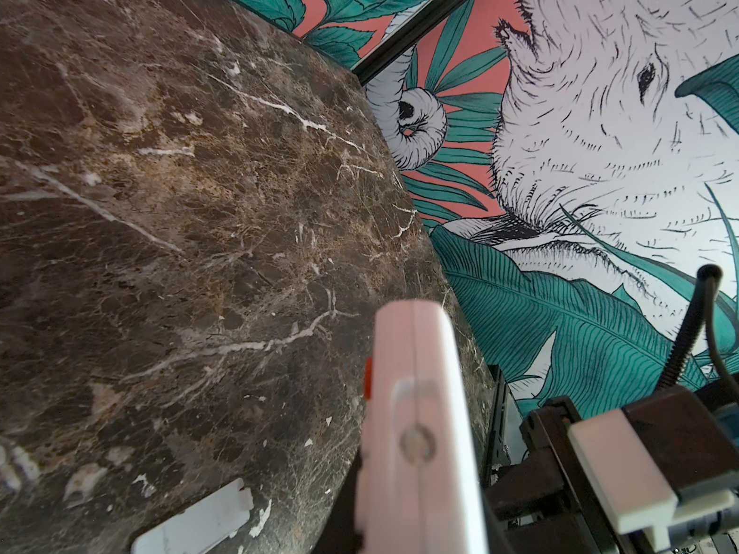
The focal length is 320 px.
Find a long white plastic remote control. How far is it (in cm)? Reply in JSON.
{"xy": [419, 512], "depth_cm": 5.5}
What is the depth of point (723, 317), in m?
0.611
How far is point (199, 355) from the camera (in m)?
0.216
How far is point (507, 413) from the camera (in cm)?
71.0
